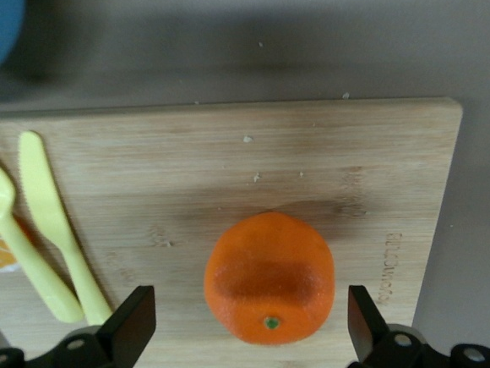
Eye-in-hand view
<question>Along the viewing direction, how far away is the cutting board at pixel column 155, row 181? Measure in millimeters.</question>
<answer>192</answer>
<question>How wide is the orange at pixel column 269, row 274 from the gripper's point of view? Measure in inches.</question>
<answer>2.7</answer>
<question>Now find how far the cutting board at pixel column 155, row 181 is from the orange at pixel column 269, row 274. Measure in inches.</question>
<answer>3.4</answer>
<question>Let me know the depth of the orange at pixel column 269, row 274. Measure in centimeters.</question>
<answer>15.8</answer>
